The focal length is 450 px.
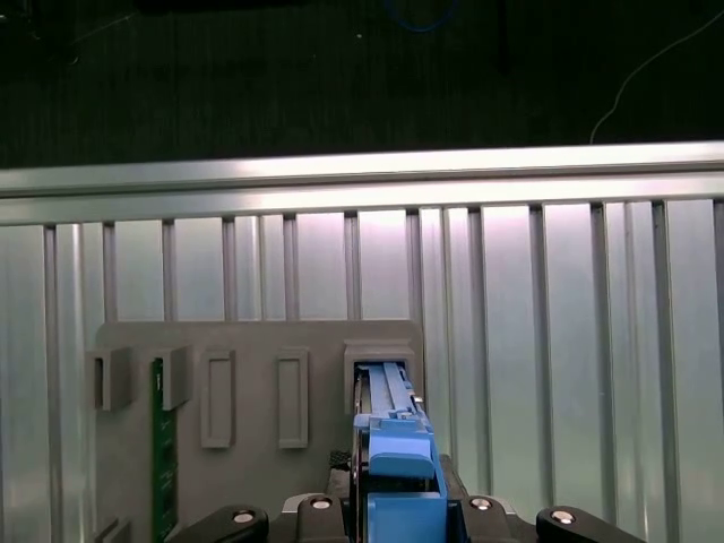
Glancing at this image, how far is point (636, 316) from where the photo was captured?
0.287m

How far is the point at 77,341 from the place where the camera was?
28.7cm

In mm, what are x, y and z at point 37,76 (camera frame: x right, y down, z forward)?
(-816, -504, 1113)

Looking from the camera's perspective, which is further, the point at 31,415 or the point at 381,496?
the point at 31,415

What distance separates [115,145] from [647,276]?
1.198 metres

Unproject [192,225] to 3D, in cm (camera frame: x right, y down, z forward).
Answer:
(-10.9, -3.3, 28.8)

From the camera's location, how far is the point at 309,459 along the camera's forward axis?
0.907 feet

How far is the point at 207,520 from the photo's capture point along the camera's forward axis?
0.328 ft

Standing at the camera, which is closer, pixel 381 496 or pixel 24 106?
pixel 381 496

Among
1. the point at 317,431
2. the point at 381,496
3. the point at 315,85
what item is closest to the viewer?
the point at 381,496

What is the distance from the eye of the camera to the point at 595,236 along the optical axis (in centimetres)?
28.8

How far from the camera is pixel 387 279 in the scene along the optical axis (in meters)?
0.288

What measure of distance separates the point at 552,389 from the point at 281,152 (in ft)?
3.167

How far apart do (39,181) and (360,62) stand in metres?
0.971

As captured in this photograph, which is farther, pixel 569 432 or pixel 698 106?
pixel 698 106

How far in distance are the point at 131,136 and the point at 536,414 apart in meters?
1.163

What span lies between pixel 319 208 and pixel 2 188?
0.206m

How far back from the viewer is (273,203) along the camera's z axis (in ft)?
0.944

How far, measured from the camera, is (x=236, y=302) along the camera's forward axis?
28.7 centimetres

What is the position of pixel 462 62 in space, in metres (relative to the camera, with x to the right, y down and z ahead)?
(0.249, -0.536, 1.112)

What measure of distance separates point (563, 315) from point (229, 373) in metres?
0.214

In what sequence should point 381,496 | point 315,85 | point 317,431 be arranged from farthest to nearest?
point 315,85
point 317,431
point 381,496

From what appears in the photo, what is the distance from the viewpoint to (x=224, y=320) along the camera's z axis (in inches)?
11.25
